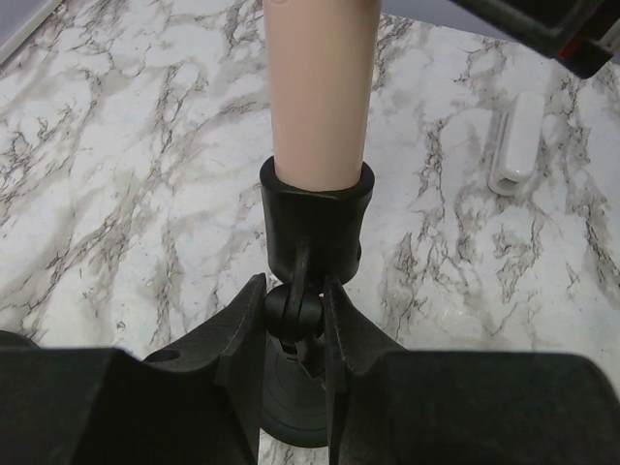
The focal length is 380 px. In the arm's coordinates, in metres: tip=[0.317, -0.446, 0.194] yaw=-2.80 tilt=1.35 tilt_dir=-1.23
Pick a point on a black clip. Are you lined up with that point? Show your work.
Black clip: at (315, 218)
Where the gripper would land if lowered straight down: (296, 285)
Error right in the picture ~ 0.008 m
Error up in the picture ~ 0.012 m
Picture right, in the arm's axes = (cos(yaw), sin(yaw)) = (cos(-2.80), sin(-2.80)) = (-0.942, -0.335)
Picture up, in the arm's axes = (-sin(yaw), cos(yaw)) = (0.335, -0.942)
Move = error right * picture right + error up * picture up = 0.008 * (-0.942, -0.335) + 0.012 * (0.335, -0.942) = (-0.004, -0.014) m
Target = tip + move = (0.317, -0.446) + (-0.004, -0.014) = (0.313, -0.460) m
Distance to move = sqrt((-0.004)**2 + (-0.014)**2) = 0.015 m
Lined up (within 0.02 m)? 0.015 < 0.02, so yes
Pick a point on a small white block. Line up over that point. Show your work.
Small white block: at (513, 145)
Where the gripper would land if lowered straight down: (296, 285)
Error right in the picture ~ 0.192 m
Error up in the picture ~ 0.184 m
Picture right, in the arm's axes = (cos(yaw), sin(yaw)) = (cos(-2.80), sin(-2.80)) = (-0.942, -0.335)
Picture up, in the arm's axes = (-sin(yaw), cos(yaw)) = (0.335, -0.942)
Move = error right * picture right + error up * picture up = 0.192 * (-0.942, -0.335) + 0.184 * (0.335, -0.942) = (-0.119, -0.238) m
Target = tip + move = (0.317, -0.446) + (-0.119, -0.238) = (0.198, -0.684) m
Distance to move = sqrt((-0.119)**2 + (-0.238)**2) = 0.266 m
Already lined up (within 0.02 m)? 0.266 >= 0.02, so no
